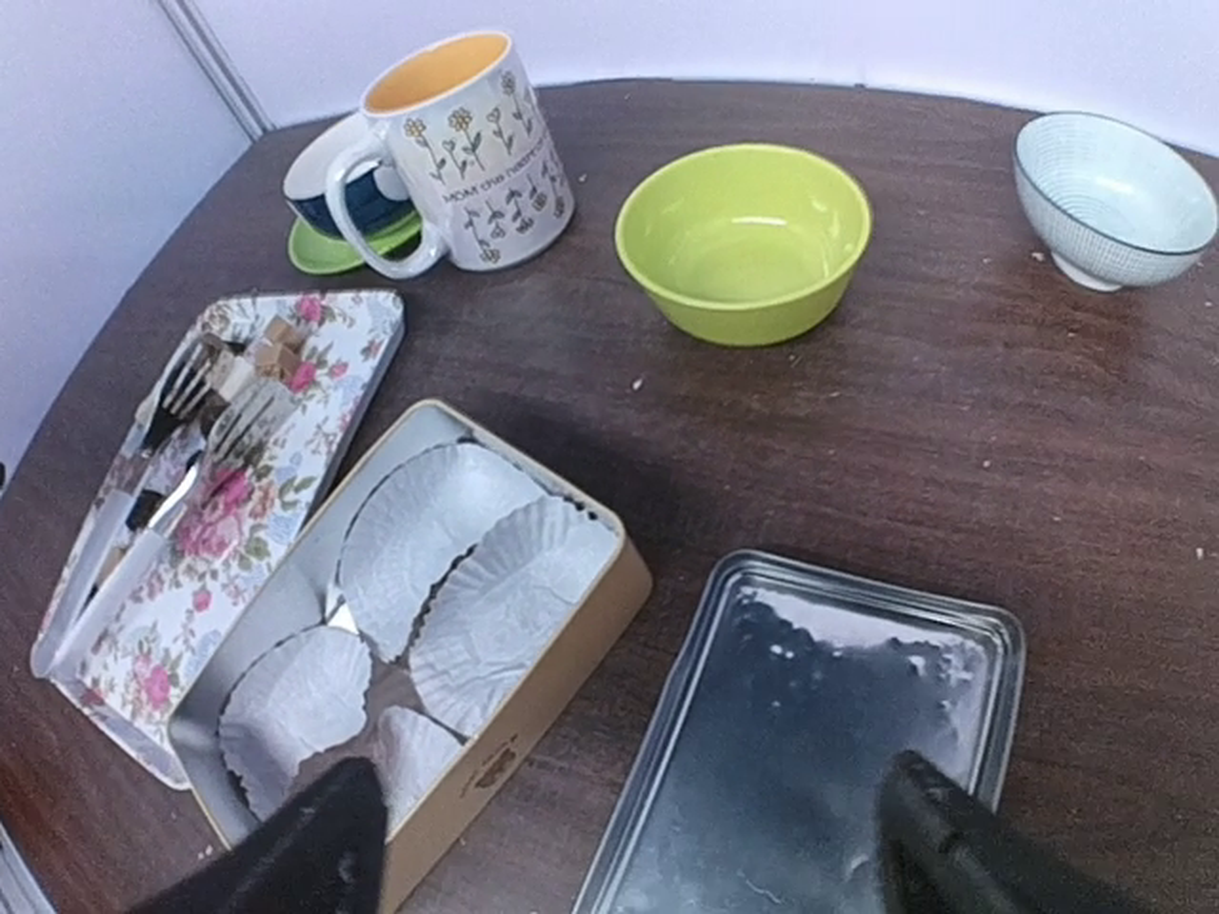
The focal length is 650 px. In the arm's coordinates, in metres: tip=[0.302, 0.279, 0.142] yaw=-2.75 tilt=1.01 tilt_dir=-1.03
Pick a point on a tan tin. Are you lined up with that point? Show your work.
Tan tin: pixel (532, 732)
Where the gripper would land, going straight down: (720, 810)
Offset right in the picture ≈ -0.064 m
Offset up in the picture ≈ 0.029 m
Picture right, in the arm's axes = (cos(yaw), sin(yaw)) = (cos(-2.75), sin(-2.75)) = (-0.924, -0.382)
Picture up, in the arm's axes = (-sin(yaw), cos(yaw)) = (0.382, -0.924)
Move = offset right × picture right + offset up × picture up = -0.064 × (-0.924, -0.382) + 0.029 × (0.382, -0.924) = (0.070, -0.002) m
Target = tip + move = (0.302, 0.279) + (0.070, -0.002) = (0.372, 0.277) m
Length of the move = √(0.070² + (-0.002)²) = 0.070 m
Lined up (within 0.02 m)? 0.070 ≥ 0.02, so no
